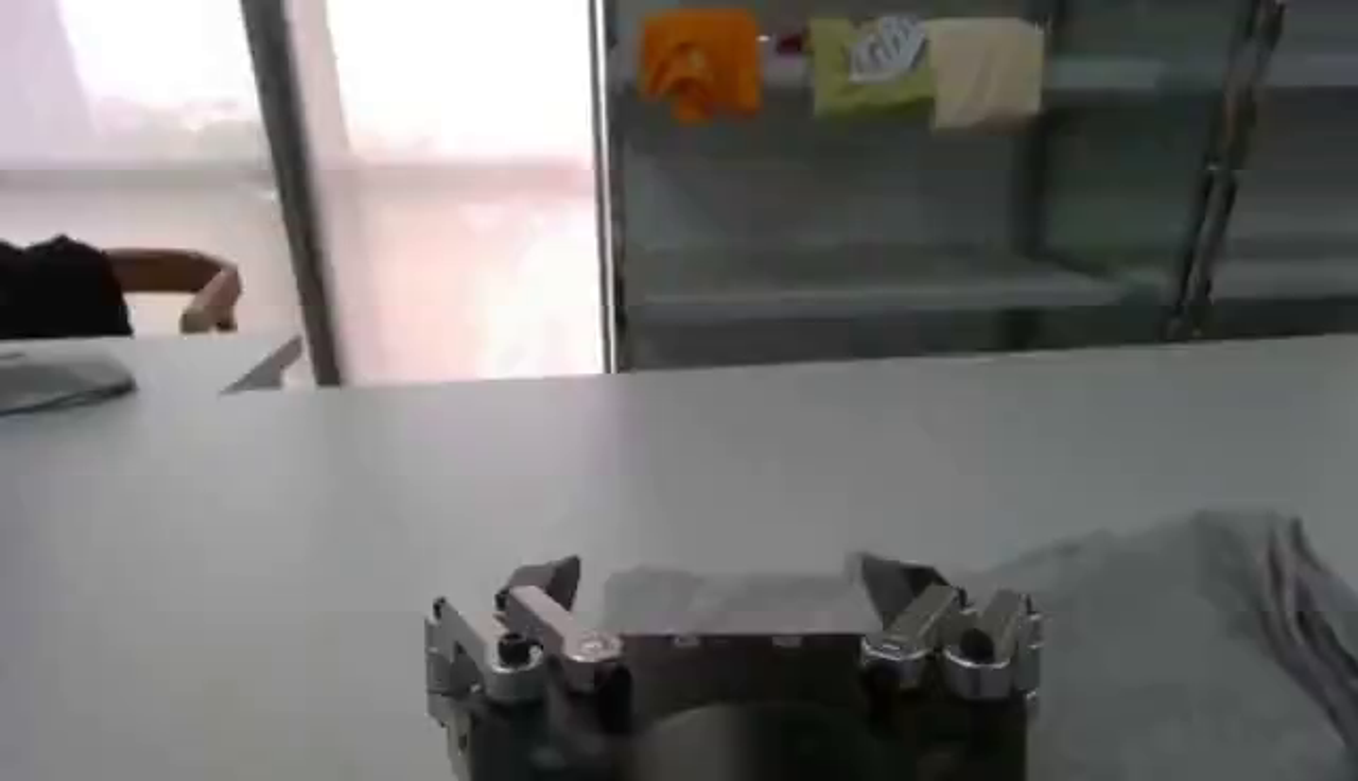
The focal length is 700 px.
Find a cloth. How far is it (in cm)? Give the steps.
Pixel: (701, 41)
Edge pixels: (641, 65), (760, 65)
Size in pixels = 760 - 641 = 119 px
True size ≈ 17.7 cm
Depth = focal length * true size / size in pixels = 700 * 17.7 / 119 = 104.1 cm
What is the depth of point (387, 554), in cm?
36.7
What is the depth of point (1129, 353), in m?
0.676
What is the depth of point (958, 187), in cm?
153.7
